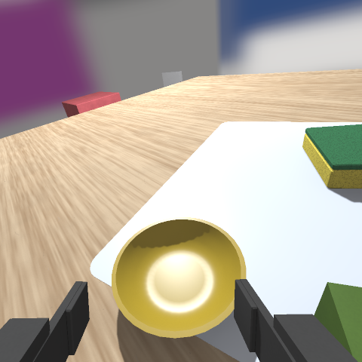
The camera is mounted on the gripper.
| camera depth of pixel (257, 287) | 6 inches |
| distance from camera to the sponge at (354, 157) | 8 inches |
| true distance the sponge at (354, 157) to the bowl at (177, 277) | 8 inches |
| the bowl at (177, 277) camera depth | 6 inches |
